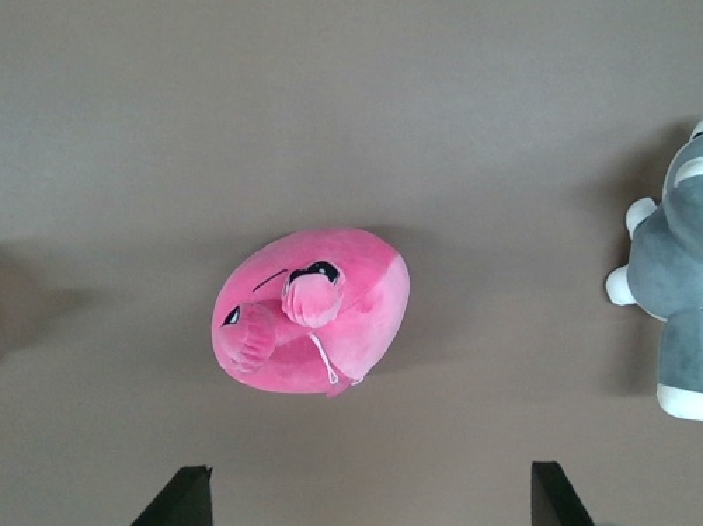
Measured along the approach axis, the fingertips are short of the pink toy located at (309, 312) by 21.9 centimetres.
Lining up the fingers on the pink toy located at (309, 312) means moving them 5.6 centimetres to the left and 0.9 centimetres up.
